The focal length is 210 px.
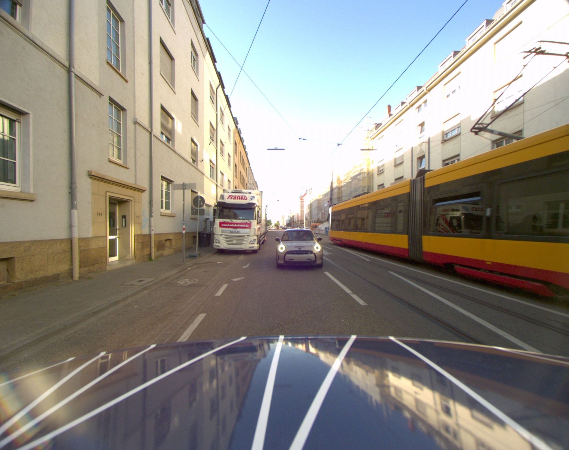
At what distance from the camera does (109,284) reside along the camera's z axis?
574cm

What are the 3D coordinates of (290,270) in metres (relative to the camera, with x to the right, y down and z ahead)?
(0.21, 1.72, 8.03)

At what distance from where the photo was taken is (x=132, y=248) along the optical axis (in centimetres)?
788

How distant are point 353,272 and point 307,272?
1.62 meters

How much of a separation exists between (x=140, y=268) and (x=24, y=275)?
11.4 feet

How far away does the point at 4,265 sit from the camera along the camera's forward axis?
13.4ft

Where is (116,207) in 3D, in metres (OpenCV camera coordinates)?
(-6.12, -0.64, 7.68)

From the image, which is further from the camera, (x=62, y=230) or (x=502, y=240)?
(x=62, y=230)

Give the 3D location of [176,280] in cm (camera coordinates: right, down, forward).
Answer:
(-342, 174, 665)

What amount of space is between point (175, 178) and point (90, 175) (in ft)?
17.7

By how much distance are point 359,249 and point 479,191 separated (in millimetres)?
9889

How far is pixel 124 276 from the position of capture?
664 centimetres

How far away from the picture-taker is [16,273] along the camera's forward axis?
14.0 feet

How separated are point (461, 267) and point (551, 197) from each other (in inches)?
121

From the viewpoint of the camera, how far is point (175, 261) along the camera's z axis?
9639 millimetres

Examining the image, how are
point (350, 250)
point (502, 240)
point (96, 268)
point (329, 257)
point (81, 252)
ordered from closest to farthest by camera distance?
1. point (502, 240)
2. point (81, 252)
3. point (96, 268)
4. point (329, 257)
5. point (350, 250)

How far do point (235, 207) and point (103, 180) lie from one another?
5.83m

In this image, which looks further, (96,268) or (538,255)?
(96,268)

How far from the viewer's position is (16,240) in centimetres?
432

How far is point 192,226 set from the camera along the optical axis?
13.9m

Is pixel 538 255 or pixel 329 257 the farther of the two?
pixel 329 257

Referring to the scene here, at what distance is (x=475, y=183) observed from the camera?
18.0 feet

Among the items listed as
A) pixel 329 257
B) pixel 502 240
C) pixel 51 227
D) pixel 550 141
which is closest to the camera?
pixel 550 141
